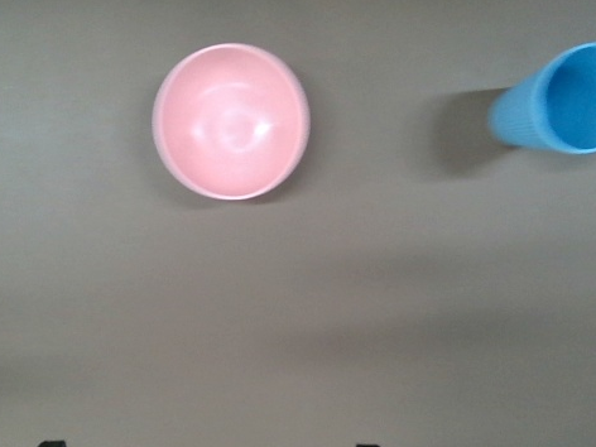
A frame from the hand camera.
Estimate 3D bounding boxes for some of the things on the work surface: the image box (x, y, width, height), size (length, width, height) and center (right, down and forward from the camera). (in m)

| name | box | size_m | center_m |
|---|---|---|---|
| pink bowl | [153, 44, 156, 156] | [0.138, 0.134, 0.048] | [-0.063, -0.093, 0.477] |

